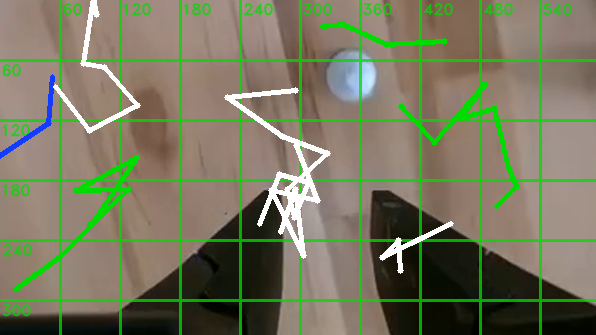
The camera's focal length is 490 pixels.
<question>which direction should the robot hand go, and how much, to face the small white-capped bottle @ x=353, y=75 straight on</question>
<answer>Right 0.013 m and up 0.013 m</answer>
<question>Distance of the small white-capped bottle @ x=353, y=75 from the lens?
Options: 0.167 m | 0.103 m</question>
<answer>0.167 m</answer>
